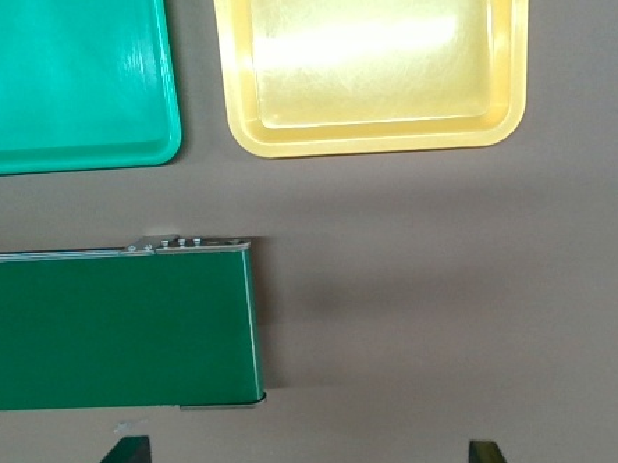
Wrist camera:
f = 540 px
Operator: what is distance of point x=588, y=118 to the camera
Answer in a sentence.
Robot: By my estimate, point x=588, y=118 is 48.9 centimetres from the camera.
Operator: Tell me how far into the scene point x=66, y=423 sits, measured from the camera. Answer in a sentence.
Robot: The scene depth at point x=66, y=423 is 62.0 centimetres.
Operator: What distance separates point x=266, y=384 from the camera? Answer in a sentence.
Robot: Point x=266, y=384 sits 58.3 centimetres from the camera.
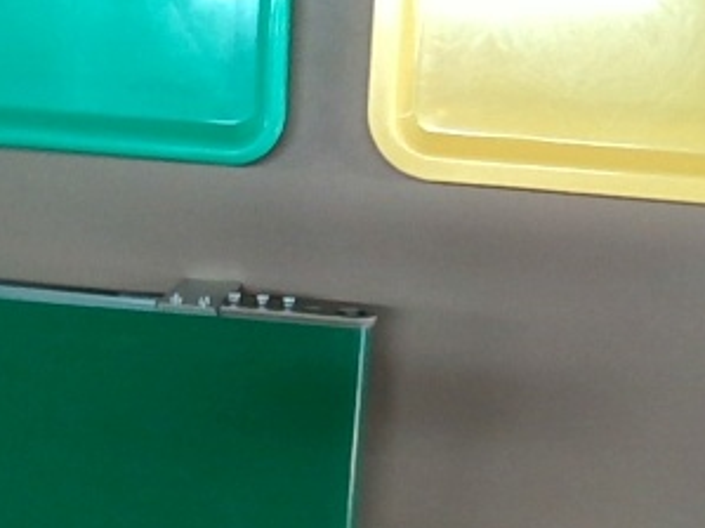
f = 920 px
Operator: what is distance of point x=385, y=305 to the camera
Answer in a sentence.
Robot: By my estimate, point x=385, y=305 is 54.6 centimetres from the camera.
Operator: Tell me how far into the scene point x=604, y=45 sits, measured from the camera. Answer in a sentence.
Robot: The scene depth at point x=604, y=45 is 50.1 centimetres.
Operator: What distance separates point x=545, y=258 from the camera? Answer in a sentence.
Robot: Point x=545, y=258 sits 53.0 centimetres from the camera.
